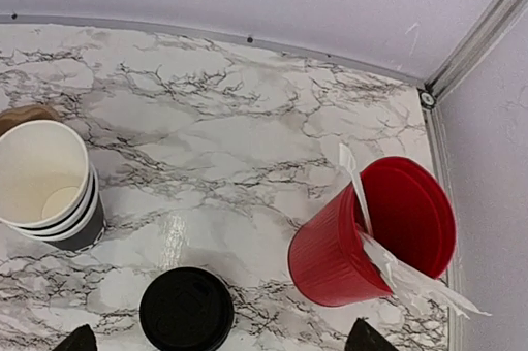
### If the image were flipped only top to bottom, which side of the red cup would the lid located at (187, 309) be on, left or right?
Left.

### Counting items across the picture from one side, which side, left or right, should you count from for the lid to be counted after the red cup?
Right.

